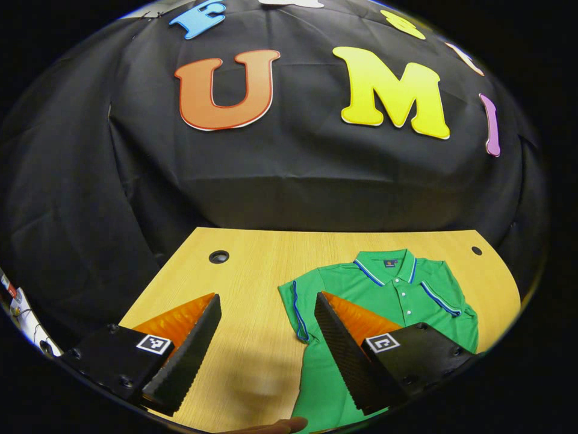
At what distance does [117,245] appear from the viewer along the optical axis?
1.402ft

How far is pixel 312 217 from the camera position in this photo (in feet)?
1.80

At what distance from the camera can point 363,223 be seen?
1.795 feet

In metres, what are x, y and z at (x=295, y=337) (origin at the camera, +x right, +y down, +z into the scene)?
(0.015, 0.220, 0.254)

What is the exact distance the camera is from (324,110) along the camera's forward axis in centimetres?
39.4

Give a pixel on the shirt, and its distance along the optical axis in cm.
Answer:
(399, 289), 33.3 cm

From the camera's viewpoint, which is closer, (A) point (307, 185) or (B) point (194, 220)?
(A) point (307, 185)

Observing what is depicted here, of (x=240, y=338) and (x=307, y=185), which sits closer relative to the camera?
(x=240, y=338)

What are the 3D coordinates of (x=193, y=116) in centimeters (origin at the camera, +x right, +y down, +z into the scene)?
(-24.8, -31.0, 40.6)

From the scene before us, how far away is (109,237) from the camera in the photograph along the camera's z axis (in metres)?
0.40

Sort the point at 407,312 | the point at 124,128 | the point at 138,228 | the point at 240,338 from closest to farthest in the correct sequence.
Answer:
1. the point at 240,338
2. the point at 407,312
3. the point at 124,128
4. the point at 138,228

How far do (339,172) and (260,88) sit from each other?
1.043ft

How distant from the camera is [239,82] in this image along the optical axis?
36.8cm

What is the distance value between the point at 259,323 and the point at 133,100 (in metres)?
0.73

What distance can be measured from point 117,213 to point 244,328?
1.747ft

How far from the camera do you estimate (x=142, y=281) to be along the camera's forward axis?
0.53 m

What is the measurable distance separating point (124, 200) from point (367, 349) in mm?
675

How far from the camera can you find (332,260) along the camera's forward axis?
0.45 m
